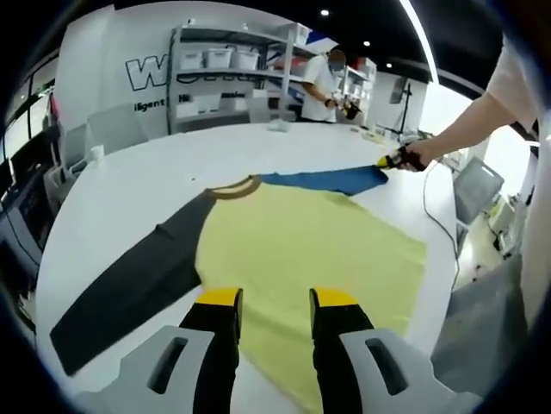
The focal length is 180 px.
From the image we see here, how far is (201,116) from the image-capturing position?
1.745 m

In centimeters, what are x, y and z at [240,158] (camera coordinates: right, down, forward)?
(-12.4, -15.6, 56.5)

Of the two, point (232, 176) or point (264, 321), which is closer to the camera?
point (264, 321)

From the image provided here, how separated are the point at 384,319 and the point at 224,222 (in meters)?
0.290

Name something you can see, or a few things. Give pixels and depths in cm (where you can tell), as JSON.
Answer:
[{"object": "shirt", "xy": [306, 246], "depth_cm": 28.0}, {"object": "white bench", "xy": [129, 194], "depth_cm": 34.2}, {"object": "brown collar", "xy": [234, 187], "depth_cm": 39.9}, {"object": "dark grey sleeve", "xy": [129, 289]}, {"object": "blue sleeve", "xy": [331, 179], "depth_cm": 49.2}]

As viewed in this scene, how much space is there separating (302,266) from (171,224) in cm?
23.0

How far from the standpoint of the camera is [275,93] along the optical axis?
8.029 feet

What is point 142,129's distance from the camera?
928 millimetres

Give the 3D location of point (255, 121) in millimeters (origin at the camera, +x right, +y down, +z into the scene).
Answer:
(-275, -980, 1922)

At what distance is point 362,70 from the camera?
3.346 meters

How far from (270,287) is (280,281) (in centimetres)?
1.6

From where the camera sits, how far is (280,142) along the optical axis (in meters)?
0.752

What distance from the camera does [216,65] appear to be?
4.879 feet

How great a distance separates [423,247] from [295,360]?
13.11 inches

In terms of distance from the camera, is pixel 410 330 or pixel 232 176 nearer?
pixel 410 330

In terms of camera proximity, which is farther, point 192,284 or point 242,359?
point 192,284

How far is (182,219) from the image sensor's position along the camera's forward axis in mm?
295

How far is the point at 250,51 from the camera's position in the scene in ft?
6.876
